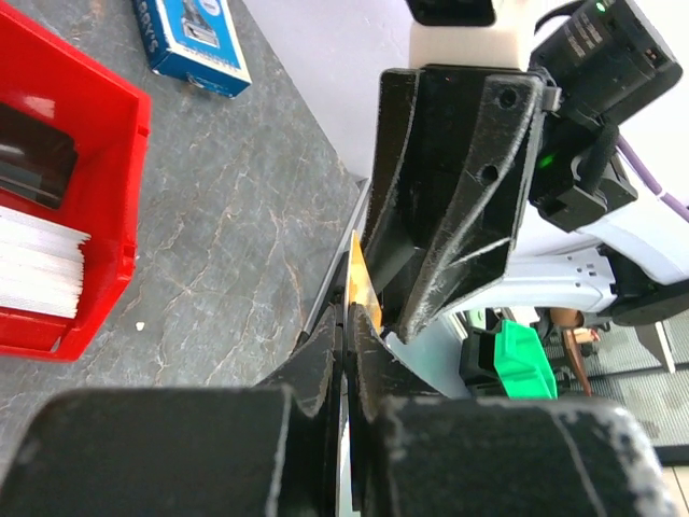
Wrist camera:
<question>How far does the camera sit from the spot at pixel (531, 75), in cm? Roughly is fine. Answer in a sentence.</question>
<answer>In this image, the depth of the spot at pixel (531, 75) is roughly 18 centimetres.</answer>
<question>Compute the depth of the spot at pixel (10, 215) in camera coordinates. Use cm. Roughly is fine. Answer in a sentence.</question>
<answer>The camera is separated from the spot at pixel (10, 215) by 22 centimetres.</answer>
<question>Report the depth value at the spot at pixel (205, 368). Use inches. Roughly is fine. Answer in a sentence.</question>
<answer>The estimated depth of the spot at pixel (205, 368) from the camera is 14 inches.</answer>
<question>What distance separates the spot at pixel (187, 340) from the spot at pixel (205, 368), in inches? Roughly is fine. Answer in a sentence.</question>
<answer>The direct distance between the spot at pixel (187, 340) and the spot at pixel (205, 368) works out to 1 inch.</answer>
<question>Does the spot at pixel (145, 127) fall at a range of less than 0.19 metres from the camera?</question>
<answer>no</answer>
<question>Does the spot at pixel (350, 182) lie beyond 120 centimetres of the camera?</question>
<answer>no</answer>
